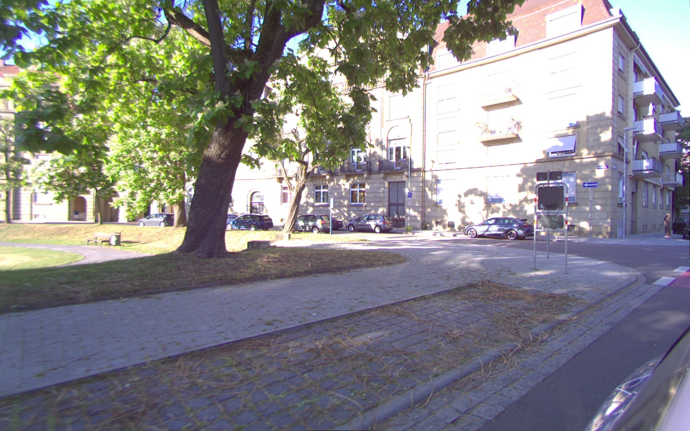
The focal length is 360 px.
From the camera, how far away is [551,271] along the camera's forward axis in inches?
347

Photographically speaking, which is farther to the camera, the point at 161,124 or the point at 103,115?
the point at 161,124

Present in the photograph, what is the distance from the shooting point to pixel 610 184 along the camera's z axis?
23676 millimetres

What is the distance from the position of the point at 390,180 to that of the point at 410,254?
24530mm

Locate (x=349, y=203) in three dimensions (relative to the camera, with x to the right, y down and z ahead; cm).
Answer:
(91, -85, 3756)

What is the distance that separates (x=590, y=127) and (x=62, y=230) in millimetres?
39524

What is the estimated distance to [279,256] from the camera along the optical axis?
8637mm

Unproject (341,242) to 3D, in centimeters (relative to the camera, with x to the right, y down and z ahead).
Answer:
(6, 126, 1499)

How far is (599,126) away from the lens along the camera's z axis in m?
24.1

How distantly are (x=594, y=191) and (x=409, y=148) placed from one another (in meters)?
13.8

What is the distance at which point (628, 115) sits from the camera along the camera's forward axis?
85.1ft

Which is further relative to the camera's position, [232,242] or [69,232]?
[69,232]

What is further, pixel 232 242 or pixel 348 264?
pixel 232 242

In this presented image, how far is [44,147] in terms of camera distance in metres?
6.97

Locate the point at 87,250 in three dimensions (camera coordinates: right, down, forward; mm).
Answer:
(-13560, 2043, 19116)

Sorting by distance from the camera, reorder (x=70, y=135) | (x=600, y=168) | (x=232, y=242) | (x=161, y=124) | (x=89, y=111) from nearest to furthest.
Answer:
(x=70, y=135)
(x=89, y=111)
(x=161, y=124)
(x=232, y=242)
(x=600, y=168)

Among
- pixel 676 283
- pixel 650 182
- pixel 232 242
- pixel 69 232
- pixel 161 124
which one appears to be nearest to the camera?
pixel 676 283

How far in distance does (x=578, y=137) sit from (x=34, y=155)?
2930cm

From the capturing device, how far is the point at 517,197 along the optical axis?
2794cm

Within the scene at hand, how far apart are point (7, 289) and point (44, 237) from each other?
27153 mm

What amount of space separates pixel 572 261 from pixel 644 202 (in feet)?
86.5

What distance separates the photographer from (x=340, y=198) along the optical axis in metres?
38.3

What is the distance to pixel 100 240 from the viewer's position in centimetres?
2249
